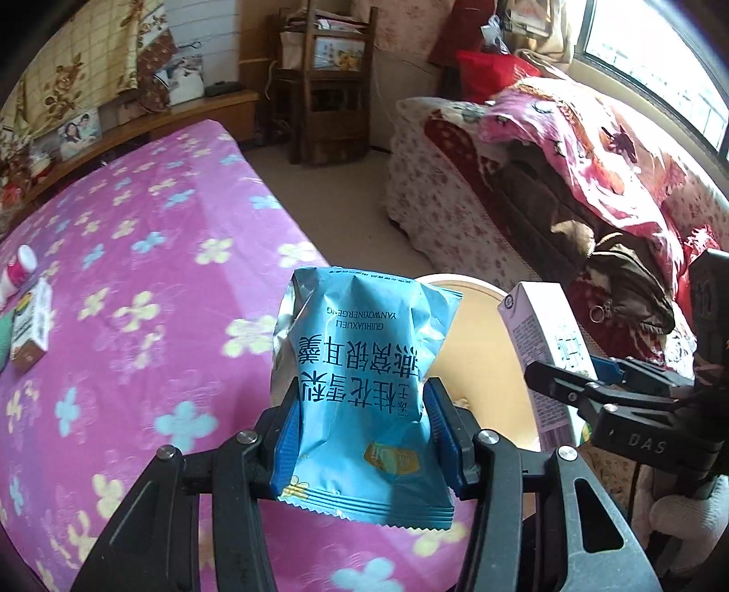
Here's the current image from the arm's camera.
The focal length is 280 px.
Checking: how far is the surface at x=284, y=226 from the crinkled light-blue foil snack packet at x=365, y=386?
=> approximately 218 millimeters
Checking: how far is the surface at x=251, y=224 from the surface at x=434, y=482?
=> approximately 275 millimeters
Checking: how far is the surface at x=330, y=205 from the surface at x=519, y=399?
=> approximately 971 millimeters
